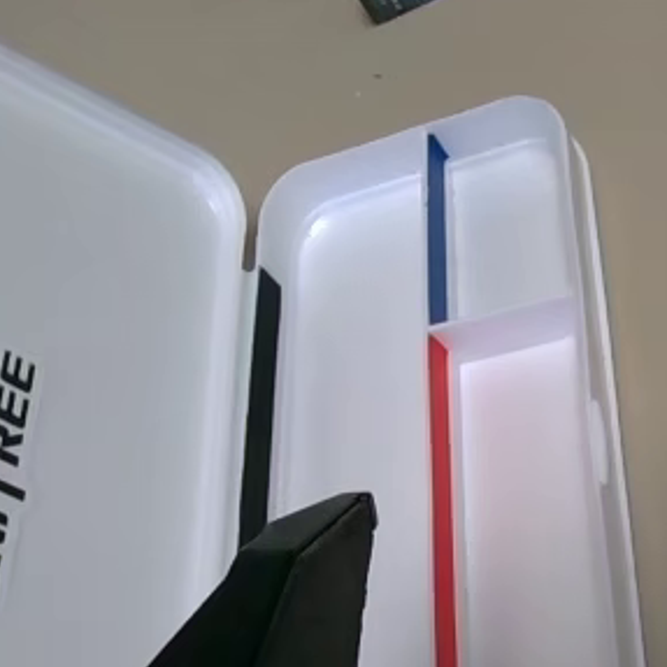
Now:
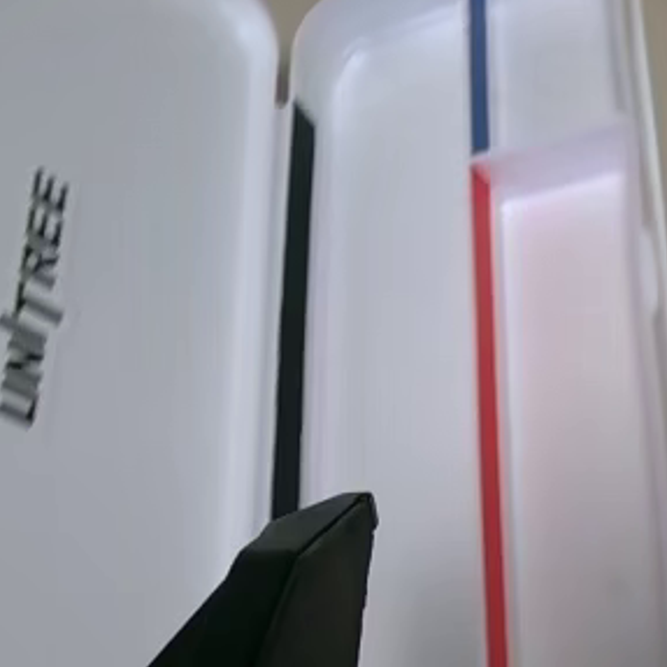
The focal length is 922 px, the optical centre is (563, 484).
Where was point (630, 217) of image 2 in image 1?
[581, 382]
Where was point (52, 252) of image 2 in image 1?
[18, 430]
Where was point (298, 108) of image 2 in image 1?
[264, 272]
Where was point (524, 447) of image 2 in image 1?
[479, 610]
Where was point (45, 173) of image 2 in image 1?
[12, 354]
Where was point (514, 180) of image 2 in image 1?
[471, 344]
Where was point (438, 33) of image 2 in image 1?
[399, 198]
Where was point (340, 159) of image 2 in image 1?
[304, 319]
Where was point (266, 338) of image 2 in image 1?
[228, 499]
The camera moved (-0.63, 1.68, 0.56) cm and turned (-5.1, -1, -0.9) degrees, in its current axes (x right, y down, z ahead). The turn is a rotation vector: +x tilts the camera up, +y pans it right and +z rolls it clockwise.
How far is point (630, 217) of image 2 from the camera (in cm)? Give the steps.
Same point in image 1: (581, 382)
Lens distortion: small
Without the rotation = (581, 382) rotated by (5.1, 1, 0.9) degrees = (600, 298)
Disparity in y = 298 - 217 = 81 px
Pixels from centre = 298 - 484 = -186 px
Depth = (focal length * move down - pixels from centre * move ahead) / disparity = (922 * 1.68 - (-186) * 0.56) / 81 = (1548.96 - (-104.16)) / 81 = 1653.12 / 81 = 20.4 cm
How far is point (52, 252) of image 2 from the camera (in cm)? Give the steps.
Same point in image 1: (18, 430)
Lens distortion: small
Without the rotation = (18, 430) rotated by (5.1, 1, 0.9) degrees = (36, 340)
Disparity in y = 340 - 252 = 88 px
Pixels from centre = 340 - 484 = -144 px
Depth = (focal length * move down - pixels from centre * move ahead) / disparity = (922 * 1.68 - (-144) * 0.56) / 88 = (1548.96 - (-80.64)) / 88 = 1629.6 / 88 = 18.5 cm
